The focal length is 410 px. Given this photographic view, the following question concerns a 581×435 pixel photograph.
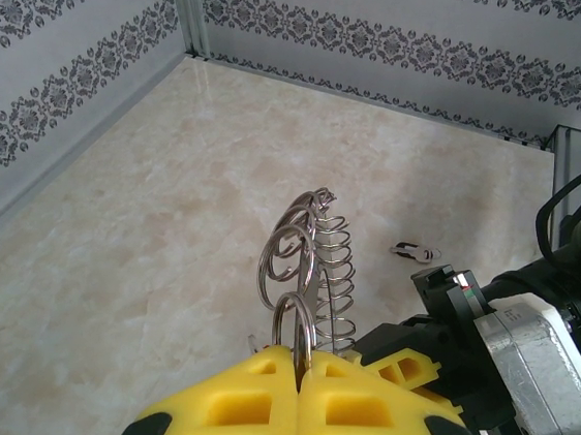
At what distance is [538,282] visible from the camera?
228 millimetres

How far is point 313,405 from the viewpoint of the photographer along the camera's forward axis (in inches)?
2.62

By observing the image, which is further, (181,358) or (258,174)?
(258,174)

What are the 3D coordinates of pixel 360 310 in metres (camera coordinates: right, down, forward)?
(0.084, 0.112, 0.486)

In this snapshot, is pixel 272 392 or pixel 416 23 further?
pixel 416 23

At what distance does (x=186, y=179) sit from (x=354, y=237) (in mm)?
268

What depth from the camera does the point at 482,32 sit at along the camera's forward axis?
2.105 ft

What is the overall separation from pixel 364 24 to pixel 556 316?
2.231ft

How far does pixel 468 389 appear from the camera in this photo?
199 millimetres

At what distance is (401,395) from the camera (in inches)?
2.76

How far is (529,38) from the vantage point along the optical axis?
0.62 m

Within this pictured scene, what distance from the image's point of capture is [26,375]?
0.44 metres

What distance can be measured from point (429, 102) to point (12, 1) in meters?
0.67

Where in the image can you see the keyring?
(312, 267)

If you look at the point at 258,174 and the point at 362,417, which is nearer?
the point at 362,417

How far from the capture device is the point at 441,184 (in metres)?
0.61

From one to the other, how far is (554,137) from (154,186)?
2.205 ft

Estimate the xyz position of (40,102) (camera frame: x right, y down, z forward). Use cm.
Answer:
(-37.4, -17.2, 61.0)
